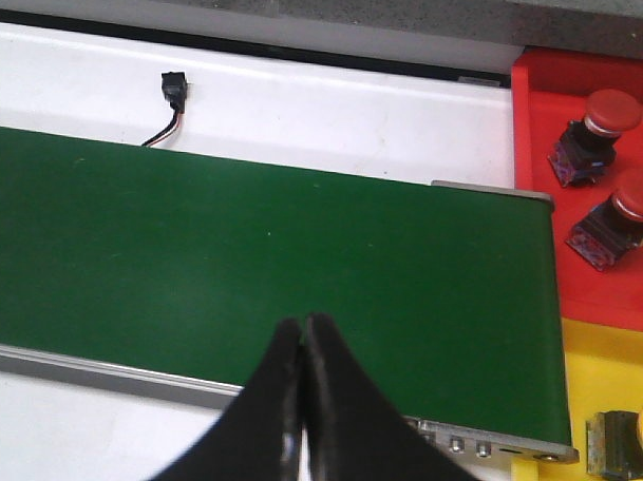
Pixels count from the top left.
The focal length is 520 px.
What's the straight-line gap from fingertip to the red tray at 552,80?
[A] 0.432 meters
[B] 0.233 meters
[A] 0.432 meters
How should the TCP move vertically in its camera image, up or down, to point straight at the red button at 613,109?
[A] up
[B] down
[A] up
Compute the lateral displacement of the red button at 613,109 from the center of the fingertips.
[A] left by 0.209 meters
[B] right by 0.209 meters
[B] right by 0.209 meters
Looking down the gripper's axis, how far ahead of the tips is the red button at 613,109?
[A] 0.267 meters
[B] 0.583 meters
[A] 0.267 meters
